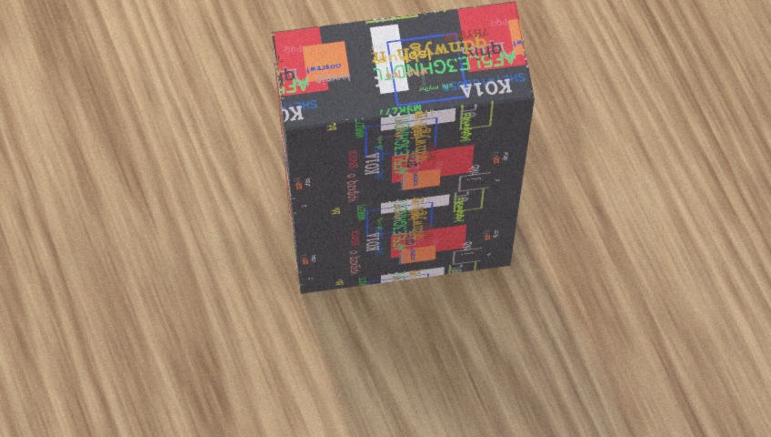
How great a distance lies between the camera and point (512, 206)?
89.3cm

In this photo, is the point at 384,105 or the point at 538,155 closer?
the point at 384,105

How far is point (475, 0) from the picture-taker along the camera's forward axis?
39.64 inches

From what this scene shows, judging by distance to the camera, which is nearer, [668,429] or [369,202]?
[369,202]

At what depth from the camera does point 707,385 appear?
93.3 cm

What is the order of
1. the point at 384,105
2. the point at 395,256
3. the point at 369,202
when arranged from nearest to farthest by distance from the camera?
the point at 384,105
the point at 369,202
the point at 395,256

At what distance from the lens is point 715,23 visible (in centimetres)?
100.2

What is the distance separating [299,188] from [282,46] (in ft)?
0.210

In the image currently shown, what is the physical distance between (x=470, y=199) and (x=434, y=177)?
0.103 feet

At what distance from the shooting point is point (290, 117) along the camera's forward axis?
31.43 inches

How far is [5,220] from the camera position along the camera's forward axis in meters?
0.963

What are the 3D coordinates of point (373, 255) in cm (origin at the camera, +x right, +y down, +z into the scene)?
(-0.5, 1.6, 92.0)

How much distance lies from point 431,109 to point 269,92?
20.1 cm

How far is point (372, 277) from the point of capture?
0.942 m

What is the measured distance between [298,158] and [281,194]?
0.486ft

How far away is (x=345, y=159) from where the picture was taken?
0.828m

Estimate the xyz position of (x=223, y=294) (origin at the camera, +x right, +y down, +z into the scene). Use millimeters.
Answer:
(-71, 33, 949)
